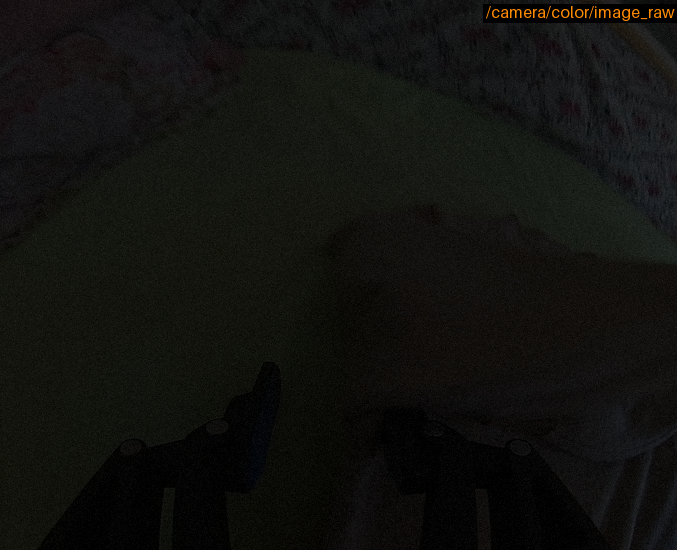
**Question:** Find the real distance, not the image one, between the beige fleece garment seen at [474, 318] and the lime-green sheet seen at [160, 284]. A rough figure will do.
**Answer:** 185 millimeters

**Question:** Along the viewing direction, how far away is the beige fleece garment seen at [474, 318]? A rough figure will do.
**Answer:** 114 millimeters

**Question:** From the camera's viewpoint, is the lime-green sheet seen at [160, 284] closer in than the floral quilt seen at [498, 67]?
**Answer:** yep

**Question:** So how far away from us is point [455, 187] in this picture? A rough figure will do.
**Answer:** 321 millimeters

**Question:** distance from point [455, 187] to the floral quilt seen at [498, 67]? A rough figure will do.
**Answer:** 209 millimeters

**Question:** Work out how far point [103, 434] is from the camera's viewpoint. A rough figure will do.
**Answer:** 104 millimeters

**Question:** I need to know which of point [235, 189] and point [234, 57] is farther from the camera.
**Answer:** point [234, 57]

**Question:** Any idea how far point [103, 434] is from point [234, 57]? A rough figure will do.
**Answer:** 474 millimeters

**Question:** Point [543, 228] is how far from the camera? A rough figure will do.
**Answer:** 313 millimeters

